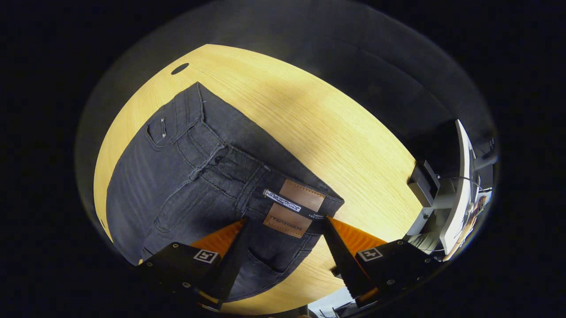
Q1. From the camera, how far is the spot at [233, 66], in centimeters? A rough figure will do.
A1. 20 centimeters

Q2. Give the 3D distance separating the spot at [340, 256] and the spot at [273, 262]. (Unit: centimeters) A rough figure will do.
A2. 8 centimeters

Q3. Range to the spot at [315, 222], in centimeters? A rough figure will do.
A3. 14 centimeters

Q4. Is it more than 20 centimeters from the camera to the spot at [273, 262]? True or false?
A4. False

